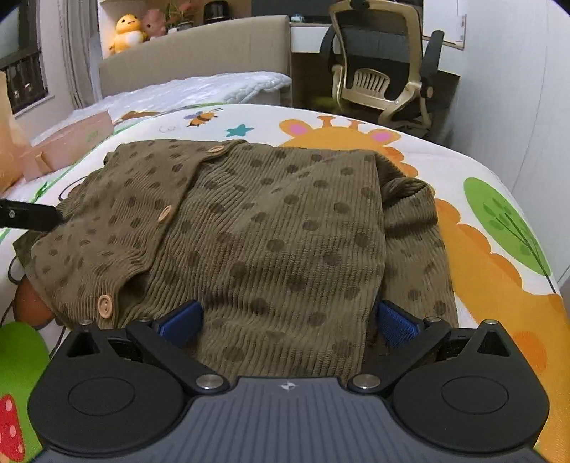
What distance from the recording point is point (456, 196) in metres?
0.247

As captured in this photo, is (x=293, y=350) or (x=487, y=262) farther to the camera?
(x=487, y=262)

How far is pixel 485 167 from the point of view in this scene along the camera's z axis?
1.091 ft

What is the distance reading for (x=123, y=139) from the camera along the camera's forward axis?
419 mm

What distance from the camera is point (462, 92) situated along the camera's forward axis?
99.1 centimetres

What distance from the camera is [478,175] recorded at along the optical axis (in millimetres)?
298

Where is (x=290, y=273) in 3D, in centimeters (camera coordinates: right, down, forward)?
(0.1, 1.5, 13.8)

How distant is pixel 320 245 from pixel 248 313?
52mm

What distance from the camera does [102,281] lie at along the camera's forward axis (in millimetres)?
133

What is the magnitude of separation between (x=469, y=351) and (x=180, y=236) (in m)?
0.159

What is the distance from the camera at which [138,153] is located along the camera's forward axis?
9.30 inches

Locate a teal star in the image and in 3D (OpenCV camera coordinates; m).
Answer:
[239, 130], at (-0.078, -0.178, 0.392)

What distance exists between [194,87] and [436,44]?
38.10 inches

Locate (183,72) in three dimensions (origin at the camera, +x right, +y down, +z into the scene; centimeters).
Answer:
(-62.0, -100.3, 125.3)

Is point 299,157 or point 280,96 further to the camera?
point 280,96

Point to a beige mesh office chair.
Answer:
(381, 60)

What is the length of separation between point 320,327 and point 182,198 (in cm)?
12.7

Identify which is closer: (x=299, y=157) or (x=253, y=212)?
(x=253, y=212)

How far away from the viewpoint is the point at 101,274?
13.8 cm

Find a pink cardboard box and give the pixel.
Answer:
(71,139)
